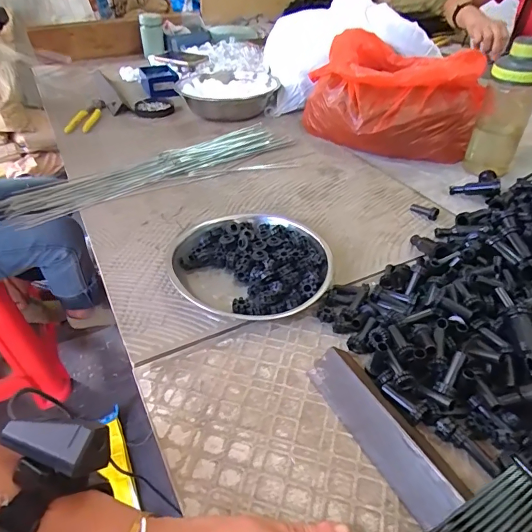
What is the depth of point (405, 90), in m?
0.695
